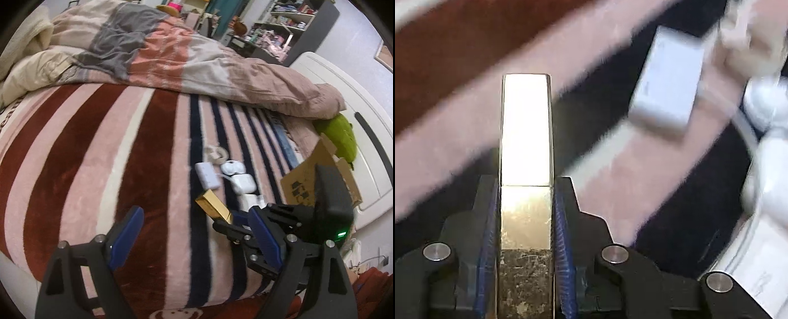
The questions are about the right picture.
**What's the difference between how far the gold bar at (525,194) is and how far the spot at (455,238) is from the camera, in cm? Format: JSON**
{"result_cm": 2.5}

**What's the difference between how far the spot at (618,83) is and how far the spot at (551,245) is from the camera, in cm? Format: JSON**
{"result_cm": 6.3}

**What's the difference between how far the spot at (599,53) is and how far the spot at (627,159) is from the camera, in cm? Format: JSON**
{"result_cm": 2.3}

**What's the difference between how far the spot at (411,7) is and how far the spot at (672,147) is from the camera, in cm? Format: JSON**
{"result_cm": 3.0}

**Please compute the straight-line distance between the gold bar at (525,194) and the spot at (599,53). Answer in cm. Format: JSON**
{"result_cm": 9.7}

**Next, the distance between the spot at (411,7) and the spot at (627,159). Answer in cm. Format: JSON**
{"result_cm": 16.4}

